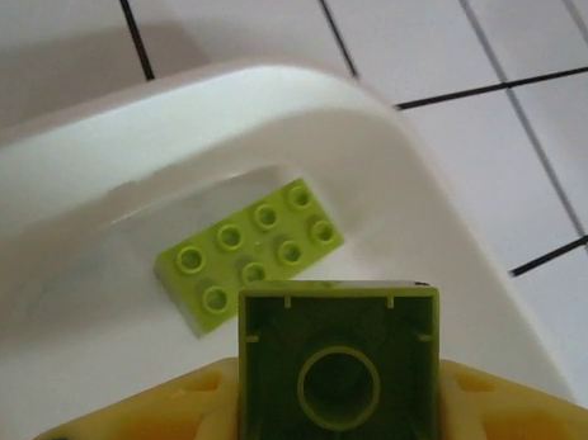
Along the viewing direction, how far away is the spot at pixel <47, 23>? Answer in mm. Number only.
207
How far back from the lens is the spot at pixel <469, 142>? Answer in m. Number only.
0.265
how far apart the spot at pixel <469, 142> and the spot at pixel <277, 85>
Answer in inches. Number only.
5.6
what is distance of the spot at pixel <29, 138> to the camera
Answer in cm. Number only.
12.8
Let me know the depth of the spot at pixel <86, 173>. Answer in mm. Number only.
156
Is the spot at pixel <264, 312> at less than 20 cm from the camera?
yes
